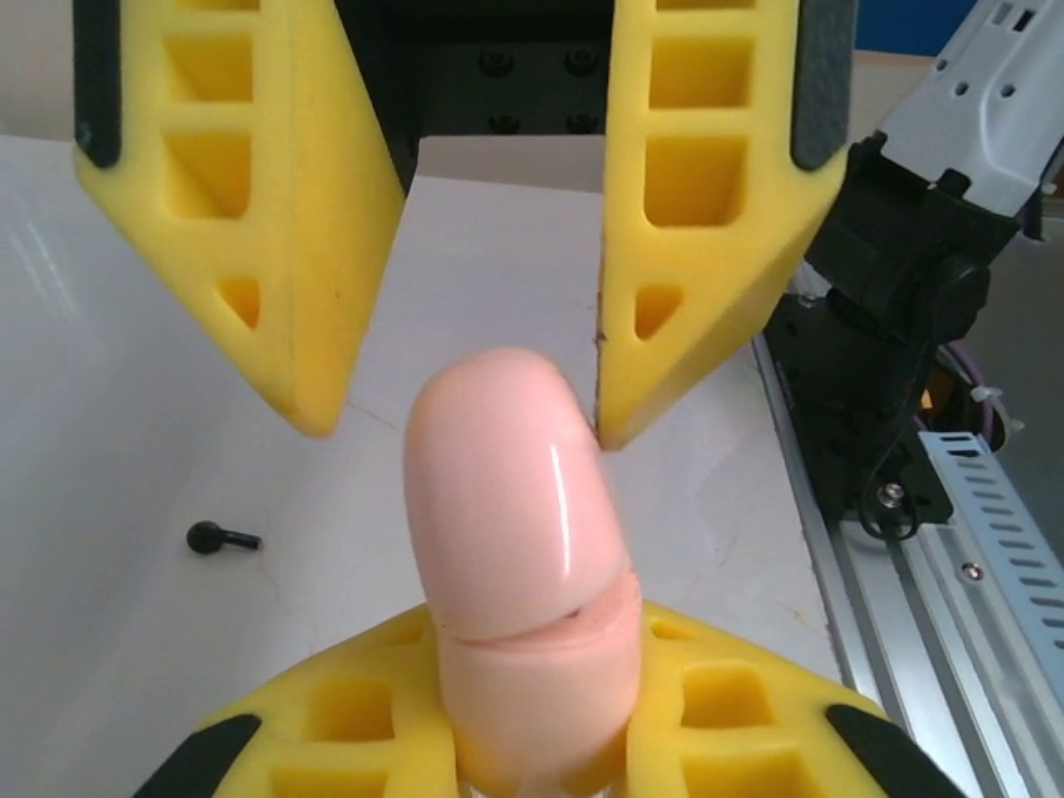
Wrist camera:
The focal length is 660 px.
- After a horizontal flip of the picture, would the glossy pale-pink rounded disc sit further to the right or left than the earbud at pixel (221, 536)?
- Left.
- If this photo were flipped left to right, would the glossy pale-pink rounded disc appear to the left or right of the earbud at pixel (221, 536)?
- Left.
